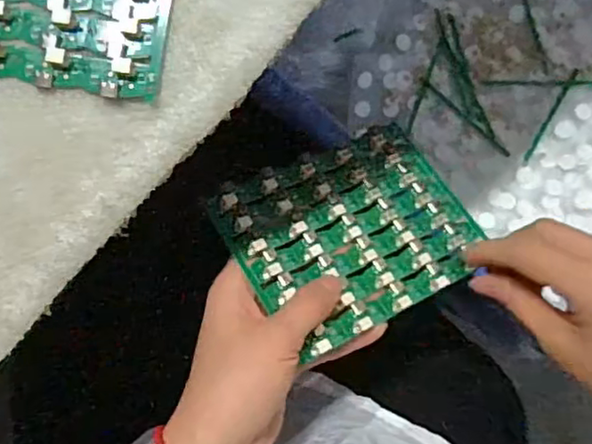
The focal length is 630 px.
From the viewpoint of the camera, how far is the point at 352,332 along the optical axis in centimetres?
36.1

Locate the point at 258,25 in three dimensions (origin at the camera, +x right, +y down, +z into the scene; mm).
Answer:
(-18, -85, 274)

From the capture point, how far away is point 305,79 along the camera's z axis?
0.617 metres

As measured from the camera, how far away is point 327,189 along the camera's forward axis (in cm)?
40.4

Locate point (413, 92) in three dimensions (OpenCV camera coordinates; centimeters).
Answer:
(11.3, -13.1, 65.6)

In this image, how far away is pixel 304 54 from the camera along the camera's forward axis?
618 millimetres

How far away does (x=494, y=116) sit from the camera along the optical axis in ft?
2.135

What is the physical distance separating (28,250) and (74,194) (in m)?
0.033

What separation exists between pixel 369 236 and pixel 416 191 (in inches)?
1.99

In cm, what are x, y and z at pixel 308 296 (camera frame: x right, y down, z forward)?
(0.5, 4.1, 34.6)

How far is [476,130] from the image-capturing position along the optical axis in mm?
650

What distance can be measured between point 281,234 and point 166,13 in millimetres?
155

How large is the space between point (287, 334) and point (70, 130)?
0.482 ft

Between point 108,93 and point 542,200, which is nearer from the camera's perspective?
point 108,93

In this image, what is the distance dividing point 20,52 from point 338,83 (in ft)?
1.334

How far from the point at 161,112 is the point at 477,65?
0.467m

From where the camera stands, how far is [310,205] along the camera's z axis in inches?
15.62

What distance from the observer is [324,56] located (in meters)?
0.629

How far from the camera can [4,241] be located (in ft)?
0.900
